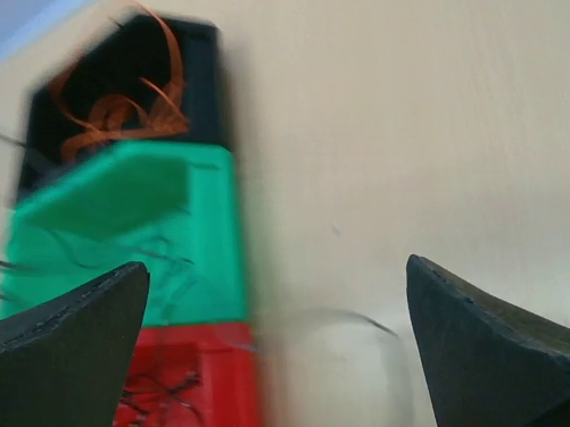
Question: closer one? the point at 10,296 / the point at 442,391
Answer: The point at 442,391 is nearer.

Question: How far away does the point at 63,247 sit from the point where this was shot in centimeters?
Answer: Roughly 35.2 centimetres.

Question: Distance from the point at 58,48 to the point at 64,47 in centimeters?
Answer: 1.3 centimetres

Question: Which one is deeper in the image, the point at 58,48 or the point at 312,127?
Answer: The point at 58,48 is deeper.

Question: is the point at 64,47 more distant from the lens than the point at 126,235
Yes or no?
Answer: yes

